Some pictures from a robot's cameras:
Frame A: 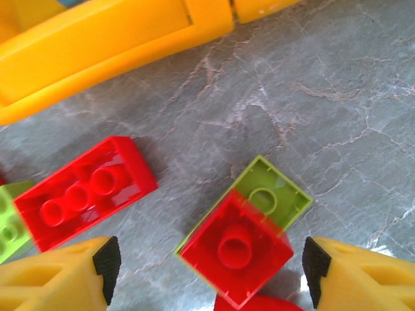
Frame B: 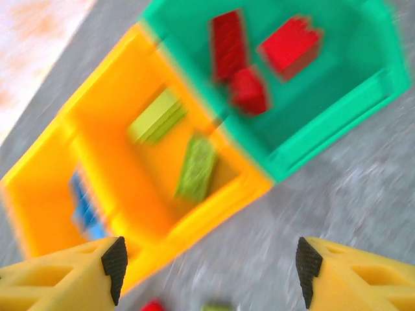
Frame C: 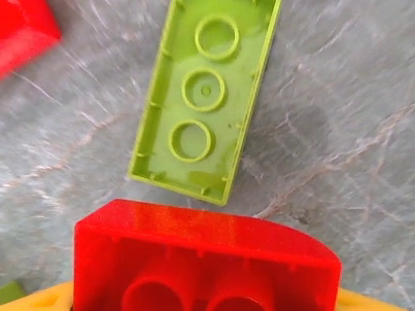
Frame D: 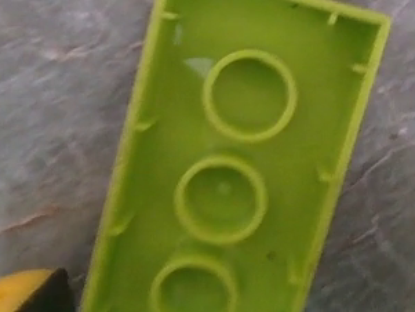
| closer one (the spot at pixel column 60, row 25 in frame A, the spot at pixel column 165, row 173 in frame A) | The spot at pixel column 60, row 25 in frame A |
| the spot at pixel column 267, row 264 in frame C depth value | 7 cm |
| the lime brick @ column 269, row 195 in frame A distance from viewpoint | 12 cm |
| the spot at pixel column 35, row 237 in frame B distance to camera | 27 cm |
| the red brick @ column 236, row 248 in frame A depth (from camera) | 10 cm |
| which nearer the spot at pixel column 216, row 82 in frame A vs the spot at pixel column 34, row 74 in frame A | The spot at pixel column 34, row 74 in frame A |
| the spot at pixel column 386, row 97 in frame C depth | 12 cm |
